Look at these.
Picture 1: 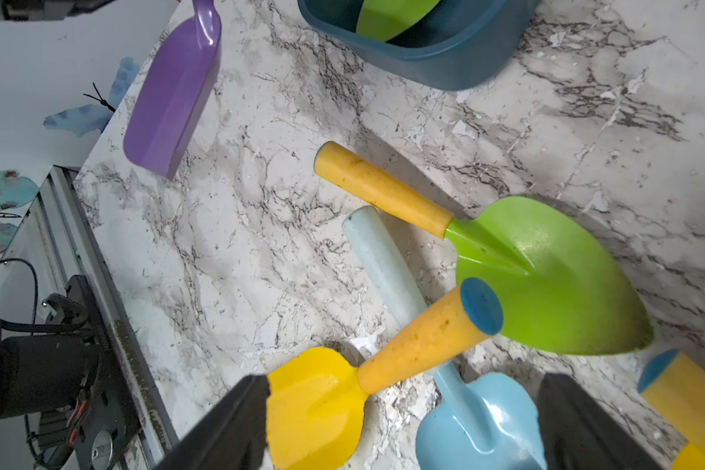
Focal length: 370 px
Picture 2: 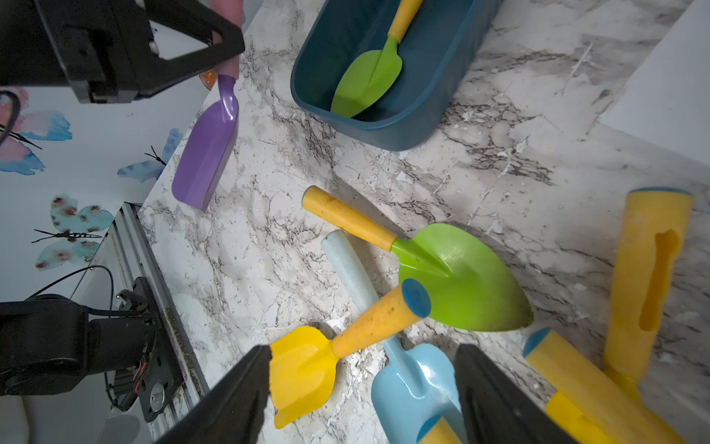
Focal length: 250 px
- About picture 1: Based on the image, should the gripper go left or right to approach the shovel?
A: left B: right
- B
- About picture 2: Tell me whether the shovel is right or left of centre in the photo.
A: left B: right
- B
